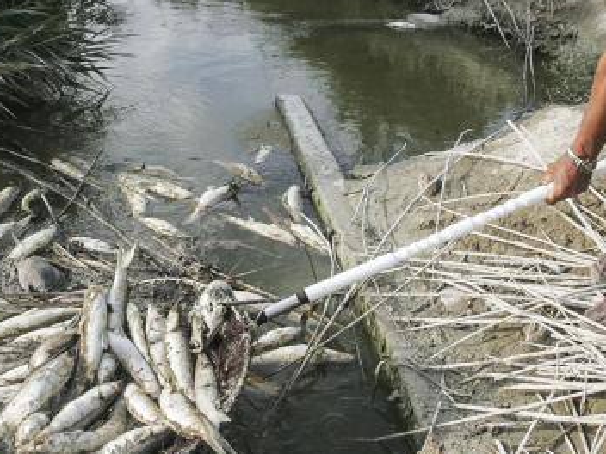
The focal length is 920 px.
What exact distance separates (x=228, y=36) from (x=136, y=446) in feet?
28.7

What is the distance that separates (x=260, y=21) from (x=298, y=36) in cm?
103

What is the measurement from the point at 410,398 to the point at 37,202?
3.22 m

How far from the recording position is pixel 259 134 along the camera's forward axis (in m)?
8.23

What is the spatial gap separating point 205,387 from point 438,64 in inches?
317

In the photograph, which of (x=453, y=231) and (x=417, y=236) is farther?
(x=417, y=236)

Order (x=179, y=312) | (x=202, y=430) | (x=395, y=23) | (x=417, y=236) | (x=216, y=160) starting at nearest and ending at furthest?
(x=202, y=430), (x=179, y=312), (x=417, y=236), (x=216, y=160), (x=395, y=23)

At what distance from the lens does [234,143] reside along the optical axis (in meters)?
7.99

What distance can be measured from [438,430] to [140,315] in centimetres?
147

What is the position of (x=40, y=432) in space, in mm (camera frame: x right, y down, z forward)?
(-1072, 834, 3779)

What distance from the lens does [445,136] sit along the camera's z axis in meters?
8.52

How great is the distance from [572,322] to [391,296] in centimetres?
101

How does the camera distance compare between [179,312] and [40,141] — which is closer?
[179,312]

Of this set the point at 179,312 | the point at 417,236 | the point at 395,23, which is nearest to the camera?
the point at 179,312

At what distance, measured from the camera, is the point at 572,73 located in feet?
32.4

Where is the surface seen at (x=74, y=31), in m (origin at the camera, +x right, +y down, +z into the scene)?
(-1.97, -1.68, 7.70)

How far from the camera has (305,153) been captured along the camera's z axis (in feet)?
23.6

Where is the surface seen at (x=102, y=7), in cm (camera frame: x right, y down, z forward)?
(-210, -229, 934)

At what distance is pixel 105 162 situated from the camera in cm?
730

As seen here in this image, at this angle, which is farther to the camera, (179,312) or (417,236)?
(417,236)

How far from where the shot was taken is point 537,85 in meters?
10.5

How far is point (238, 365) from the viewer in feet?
13.4

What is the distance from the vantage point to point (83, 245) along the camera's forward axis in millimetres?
5652
